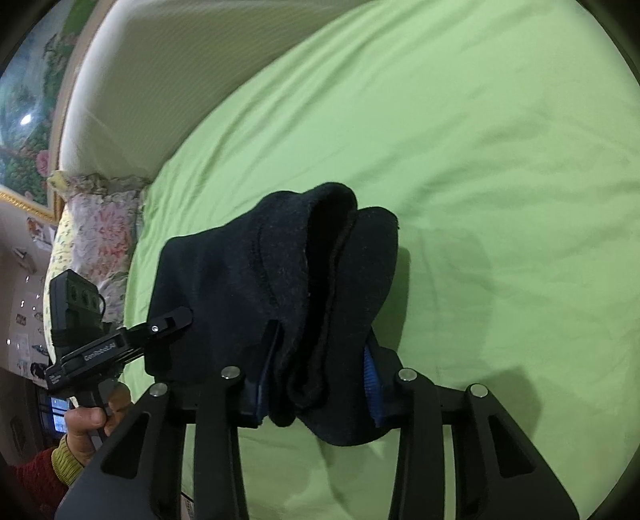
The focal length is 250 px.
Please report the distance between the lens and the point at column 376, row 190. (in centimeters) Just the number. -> 17.2
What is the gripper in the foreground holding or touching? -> A folded black cloth item
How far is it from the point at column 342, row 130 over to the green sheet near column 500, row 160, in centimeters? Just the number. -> 14.9
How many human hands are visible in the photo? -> One hand
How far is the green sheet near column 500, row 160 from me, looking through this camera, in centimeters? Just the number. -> 11.4
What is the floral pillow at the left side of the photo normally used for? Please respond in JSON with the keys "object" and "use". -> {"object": "floral pillow", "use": "supporting the head while resting or sleeping"}
